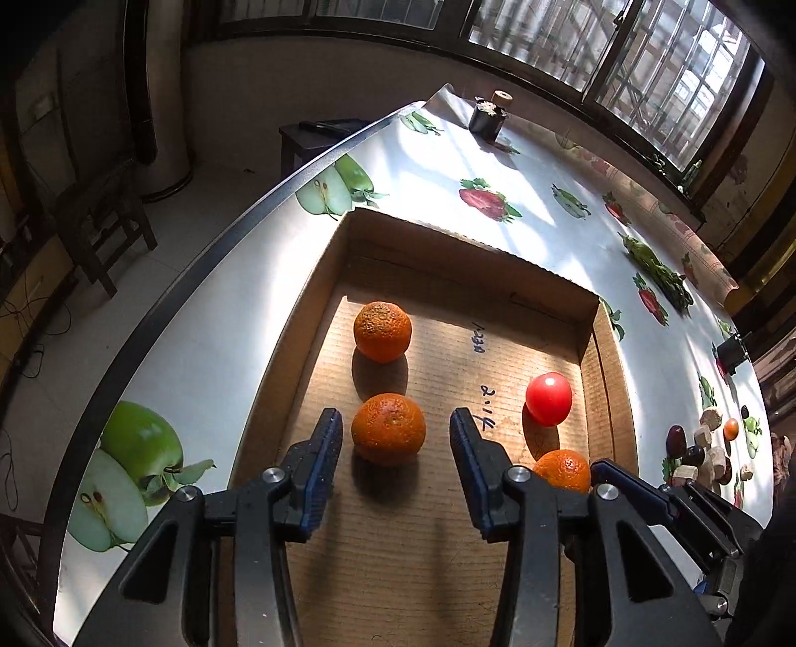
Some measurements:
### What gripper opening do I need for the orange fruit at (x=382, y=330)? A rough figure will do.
About 3 centimeters.

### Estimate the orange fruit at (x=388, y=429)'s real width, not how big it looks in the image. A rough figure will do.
About 3 centimeters.

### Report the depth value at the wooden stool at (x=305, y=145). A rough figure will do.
About 82 centimeters.

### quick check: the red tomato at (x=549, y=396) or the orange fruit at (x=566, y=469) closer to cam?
The orange fruit.

